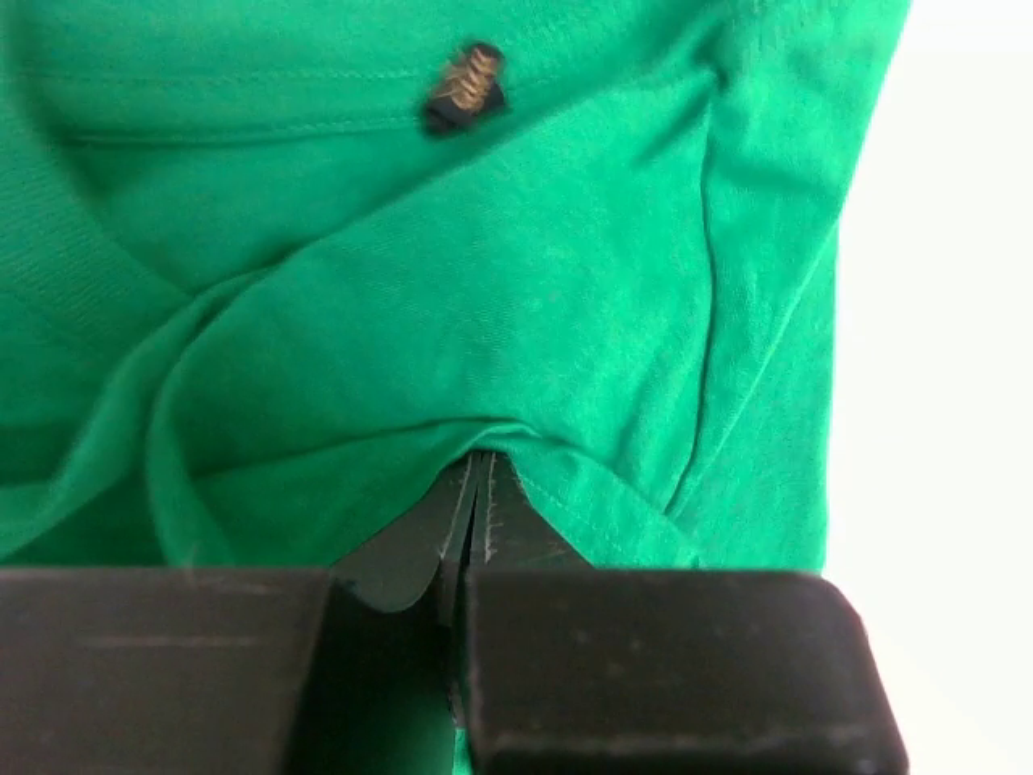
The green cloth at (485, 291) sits 14 centimeters from the camera.
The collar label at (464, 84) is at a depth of 13 centimeters.
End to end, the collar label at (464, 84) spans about 2 centimeters.
